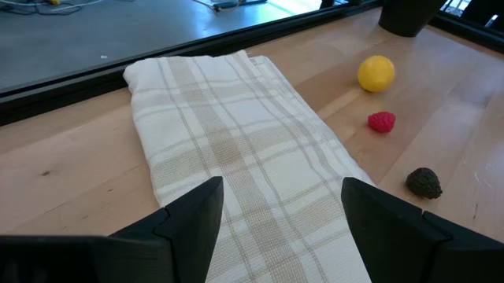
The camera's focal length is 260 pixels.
Q: After a vertical flip (top swapped with bottom), which half of the image would the red raspberry be in, left or right?
A: right
Q: Suppose a sheet of paper hides the photo's right half. Would most of the red raspberry be hidden?
A: yes
